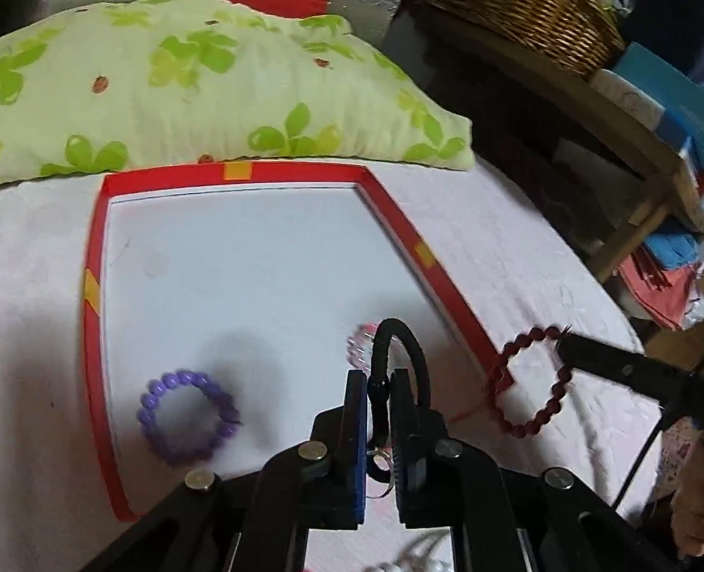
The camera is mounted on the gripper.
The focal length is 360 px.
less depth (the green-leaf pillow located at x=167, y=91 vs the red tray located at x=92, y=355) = red tray
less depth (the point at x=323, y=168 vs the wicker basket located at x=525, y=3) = point at x=323, y=168
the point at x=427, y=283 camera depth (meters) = 0.310
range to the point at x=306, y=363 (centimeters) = 22.6
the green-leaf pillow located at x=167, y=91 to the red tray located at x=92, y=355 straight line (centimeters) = 26.5
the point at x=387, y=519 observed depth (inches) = 6.9
